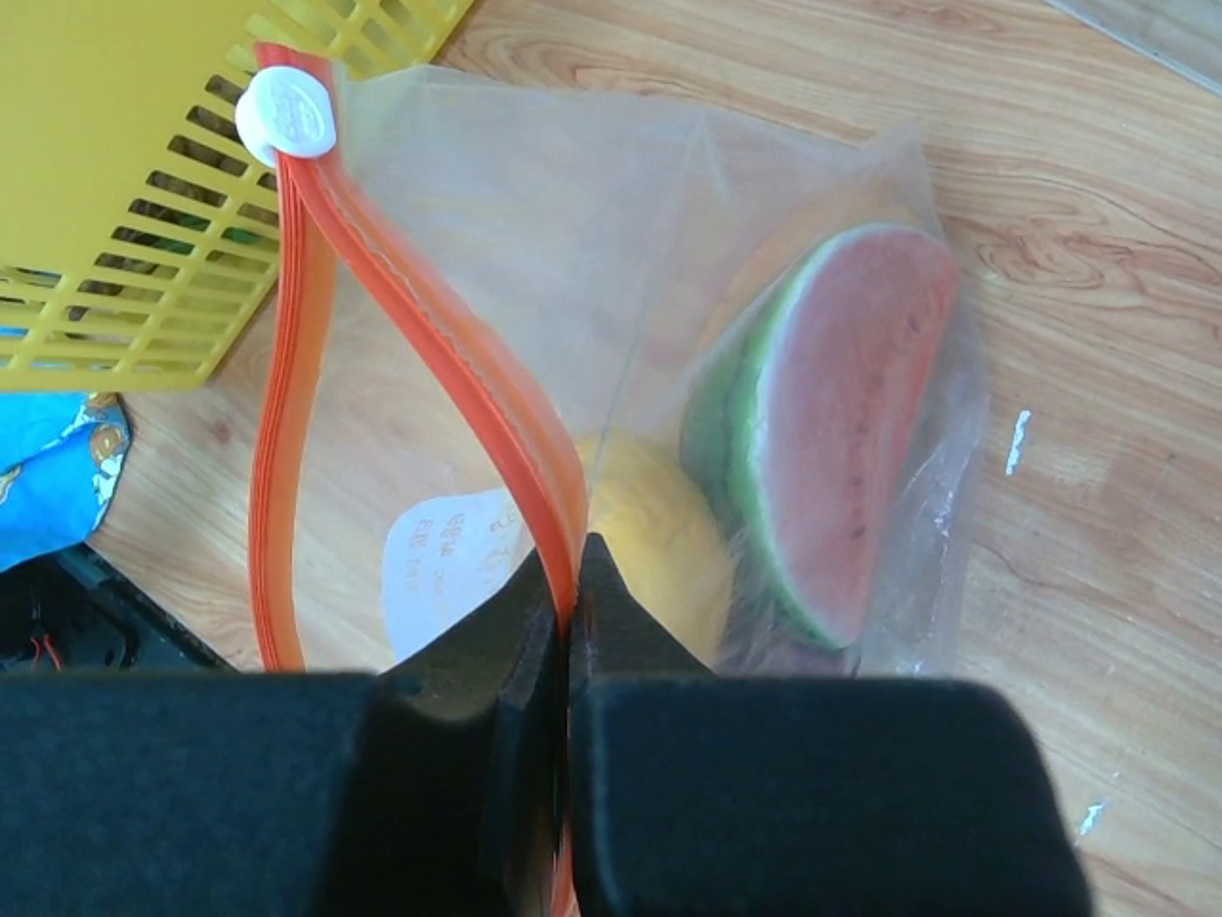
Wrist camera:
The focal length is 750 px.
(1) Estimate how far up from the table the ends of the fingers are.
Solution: 19.0 cm
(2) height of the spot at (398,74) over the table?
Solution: 2.3 cm
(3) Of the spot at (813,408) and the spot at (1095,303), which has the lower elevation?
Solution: The spot at (1095,303)
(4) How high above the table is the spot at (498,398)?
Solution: 23.0 cm
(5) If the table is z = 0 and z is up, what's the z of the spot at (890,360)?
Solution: 4.0 cm
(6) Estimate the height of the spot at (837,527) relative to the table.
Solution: 5.0 cm
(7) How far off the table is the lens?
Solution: 32.7 cm
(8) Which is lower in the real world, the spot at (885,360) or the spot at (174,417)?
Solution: The spot at (174,417)
